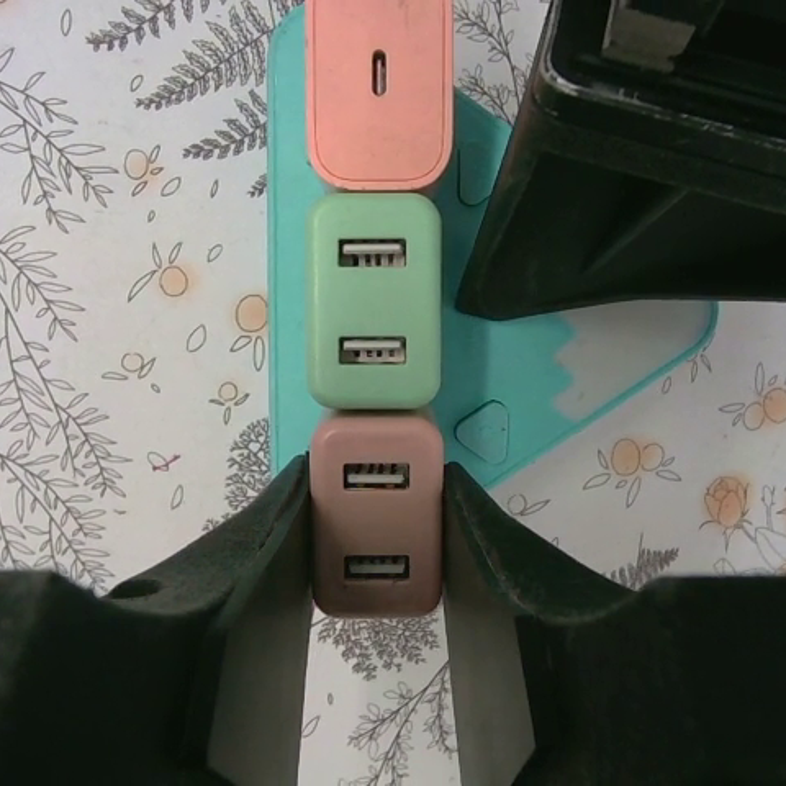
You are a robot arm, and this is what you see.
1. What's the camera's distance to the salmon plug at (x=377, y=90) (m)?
Around 0.12 metres.
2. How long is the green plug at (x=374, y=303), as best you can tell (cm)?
Around 4 centimetres.
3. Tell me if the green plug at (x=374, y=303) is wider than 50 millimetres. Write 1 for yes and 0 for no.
0
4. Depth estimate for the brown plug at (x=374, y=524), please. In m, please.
Around 0.11 metres.
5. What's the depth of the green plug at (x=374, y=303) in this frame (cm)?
Around 12 centimetres.
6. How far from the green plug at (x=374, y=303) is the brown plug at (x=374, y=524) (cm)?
Around 4 centimetres.
